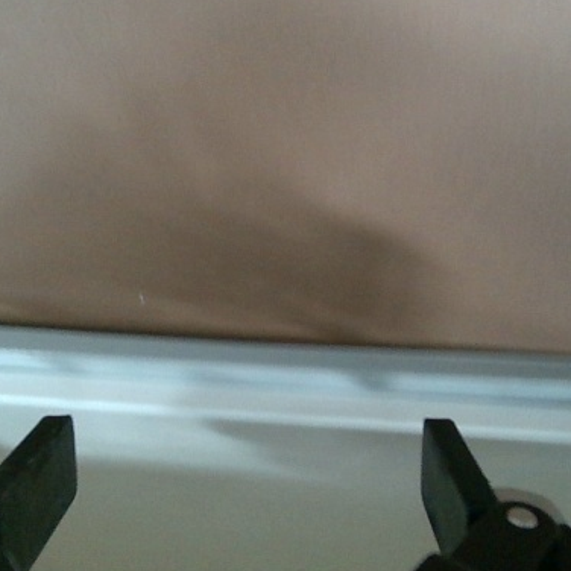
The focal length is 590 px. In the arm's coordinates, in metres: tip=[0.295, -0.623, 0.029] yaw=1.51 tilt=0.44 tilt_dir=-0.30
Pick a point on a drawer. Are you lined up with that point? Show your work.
Drawer: at (251, 359)
Going straight down, the gripper lands at: (254, 419)
Gap right in the picture ≈ -0.003 m
Gap up in the picture ≈ 0.011 m
Picture right, in the arm's axes = (cos(yaw), sin(yaw)) = (cos(1.51), sin(1.51)) = (0.061, 0.998)
Picture up, in the arm's axes = (-sin(yaw), cos(yaw)) = (-0.998, 0.061)
Move = gap right × picture right + gap up × picture up = -0.003 × (0.061, 0.998) + 0.011 × (-0.998, 0.061) = (-0.011, -0.002) m
Goal = tip + move = (0.295, -0.623) + (-0.011, -0.002) = (0.284, -0.625) m
Distance to move = √((-0.011)² + (-0.002)²) = 0.011 m
Lined up (within 0.02 m)? 0.011 < 0.02, so yes
